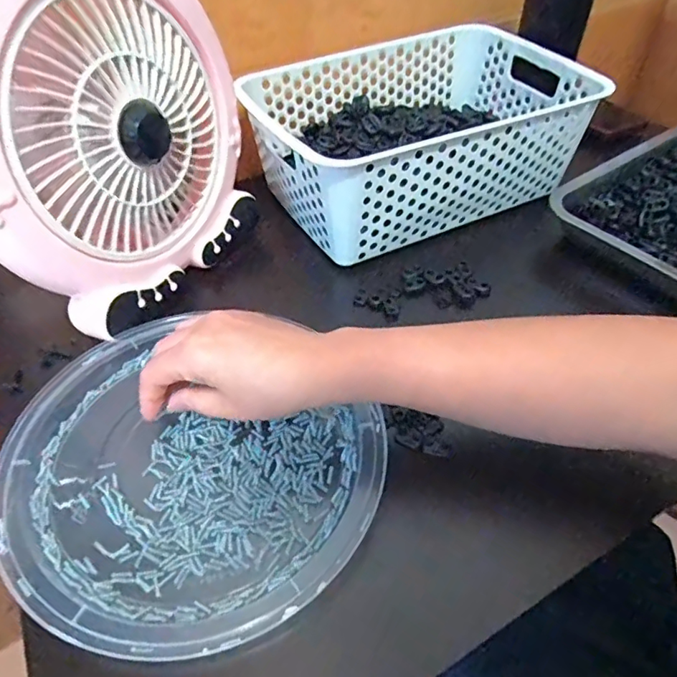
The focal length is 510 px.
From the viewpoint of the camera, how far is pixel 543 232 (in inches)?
20.63

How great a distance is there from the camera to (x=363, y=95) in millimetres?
580

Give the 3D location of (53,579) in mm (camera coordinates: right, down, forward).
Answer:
(-156, 132, 281)

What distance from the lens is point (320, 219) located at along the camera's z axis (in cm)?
45.8

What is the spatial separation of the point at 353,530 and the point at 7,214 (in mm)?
288

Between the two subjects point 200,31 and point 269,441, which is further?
point 200,31

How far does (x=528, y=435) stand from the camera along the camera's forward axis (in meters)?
0.30

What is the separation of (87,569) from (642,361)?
0.32 meters

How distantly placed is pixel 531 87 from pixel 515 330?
1.339 feet

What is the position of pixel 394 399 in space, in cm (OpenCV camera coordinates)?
(3.2, 3.5, 29.9)

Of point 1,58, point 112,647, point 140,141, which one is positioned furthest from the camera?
point 140,141

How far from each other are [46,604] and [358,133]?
0.48m

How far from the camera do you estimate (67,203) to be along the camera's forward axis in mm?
354

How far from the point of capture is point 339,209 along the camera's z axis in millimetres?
422

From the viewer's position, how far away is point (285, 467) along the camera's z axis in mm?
330

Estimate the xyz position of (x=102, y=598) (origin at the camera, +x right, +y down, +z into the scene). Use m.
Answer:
(-0.128, 0.140, 0.277)

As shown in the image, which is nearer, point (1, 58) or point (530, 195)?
point (1, 58)

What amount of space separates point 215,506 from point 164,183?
25.4cm

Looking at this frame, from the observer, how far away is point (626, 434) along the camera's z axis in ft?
0.94

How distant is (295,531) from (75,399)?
0.19m

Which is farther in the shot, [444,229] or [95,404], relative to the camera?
[444,229]

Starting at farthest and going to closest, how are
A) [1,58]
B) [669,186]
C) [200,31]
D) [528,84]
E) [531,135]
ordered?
[528,84] > [669,186] > [531,135] > [200,31] > [1,58]

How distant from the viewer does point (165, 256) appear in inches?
17.12
